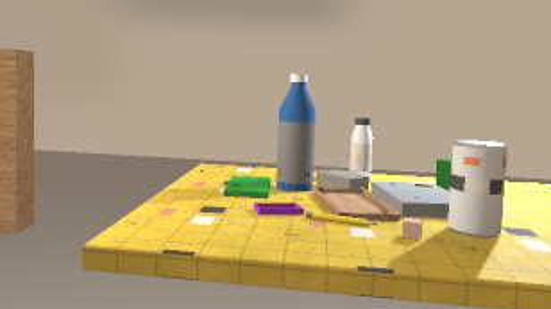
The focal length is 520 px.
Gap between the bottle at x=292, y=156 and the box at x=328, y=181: 2.4cm
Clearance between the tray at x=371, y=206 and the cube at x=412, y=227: 6.2cm
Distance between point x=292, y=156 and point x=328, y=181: 9.8cm
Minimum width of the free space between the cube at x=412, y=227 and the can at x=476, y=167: 5.6cm
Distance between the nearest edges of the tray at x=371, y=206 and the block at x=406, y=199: 1.3cm
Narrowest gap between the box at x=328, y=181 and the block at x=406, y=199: 1.7cm
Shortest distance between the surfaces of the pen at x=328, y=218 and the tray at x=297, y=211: 0.9cm
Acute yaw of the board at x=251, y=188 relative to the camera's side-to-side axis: 89°
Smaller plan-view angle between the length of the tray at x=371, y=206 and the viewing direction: 8°
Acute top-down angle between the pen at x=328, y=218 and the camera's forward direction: 71°
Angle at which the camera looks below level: 8°
